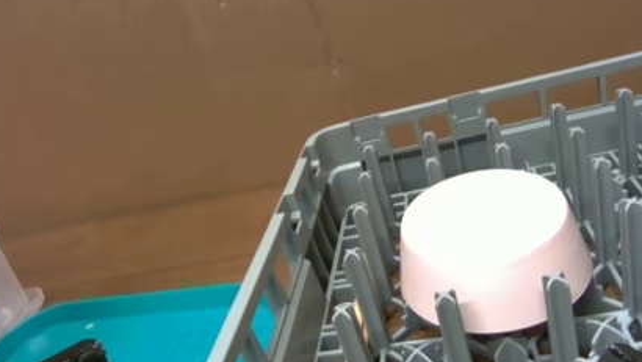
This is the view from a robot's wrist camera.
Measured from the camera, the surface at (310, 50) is 59 centimeters away.
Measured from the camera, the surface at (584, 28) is 51 centimeters away.
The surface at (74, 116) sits 69 centimeters from the camera.
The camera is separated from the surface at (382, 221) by 43 centimeters.
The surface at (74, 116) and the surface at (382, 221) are 48 centimeters apart.
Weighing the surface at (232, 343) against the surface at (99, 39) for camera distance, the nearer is the surface at (232, 343).
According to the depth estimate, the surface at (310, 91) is 61 centimeters from the camera.
